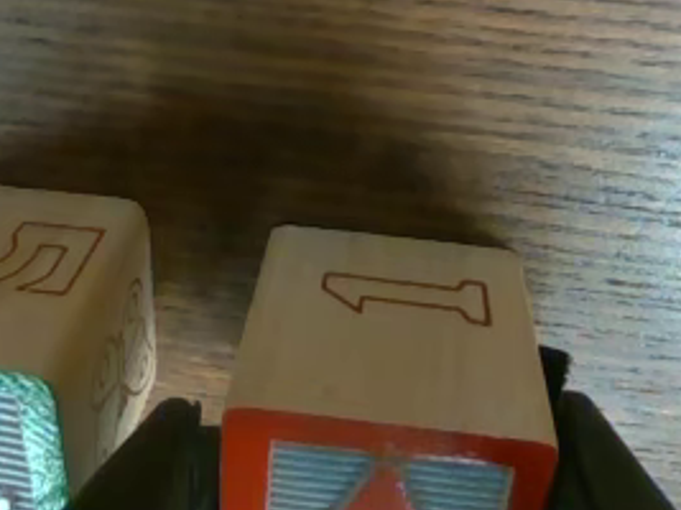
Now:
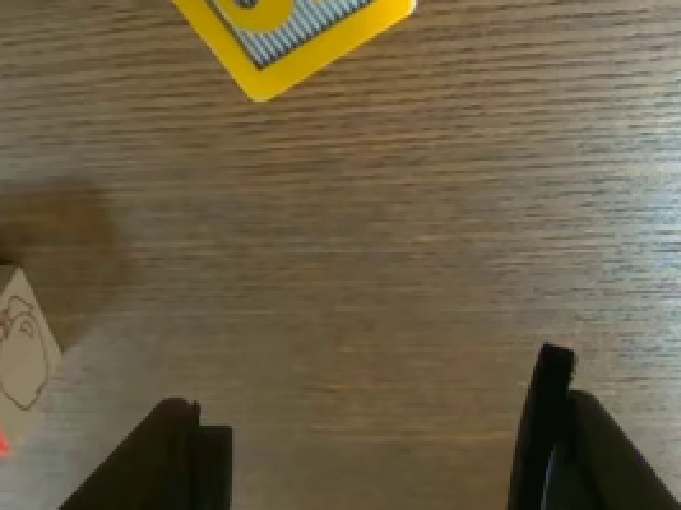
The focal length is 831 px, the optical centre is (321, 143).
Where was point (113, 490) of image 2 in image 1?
on the gripper
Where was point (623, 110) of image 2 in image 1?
out of view
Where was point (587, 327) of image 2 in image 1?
out of view
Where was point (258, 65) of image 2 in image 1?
out of view
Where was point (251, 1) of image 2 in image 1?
out of view
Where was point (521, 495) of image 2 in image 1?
on the gripper
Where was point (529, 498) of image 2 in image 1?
on the gripper
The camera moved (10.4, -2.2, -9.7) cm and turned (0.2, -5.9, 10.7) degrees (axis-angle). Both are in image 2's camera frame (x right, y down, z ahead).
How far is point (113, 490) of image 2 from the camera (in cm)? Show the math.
Match in image 1: it moves with the camera, so can't triangulate
Depth by eye ≈ 6.8 cm
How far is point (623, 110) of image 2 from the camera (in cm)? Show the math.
Match in image 1: out of view, so can't triangulate
Depth by eye ≈ 15.8 cm
